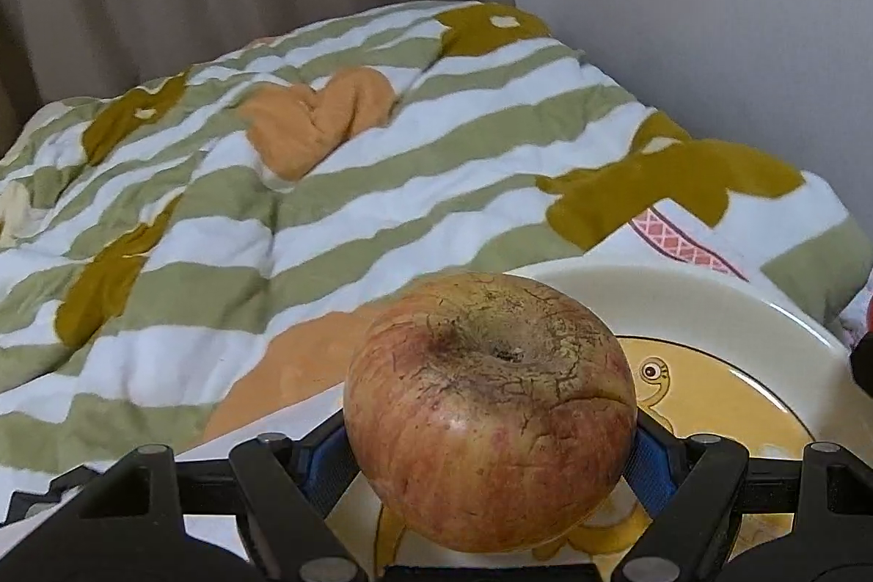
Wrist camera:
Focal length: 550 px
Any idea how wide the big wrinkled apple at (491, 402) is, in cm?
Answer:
Approximately 6.2 centimetres.
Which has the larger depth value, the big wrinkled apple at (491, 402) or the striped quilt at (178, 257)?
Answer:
The more distant is the striped quilt.
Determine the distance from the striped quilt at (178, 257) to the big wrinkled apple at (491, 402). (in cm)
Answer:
Somewhere around 48.6 centimetres.
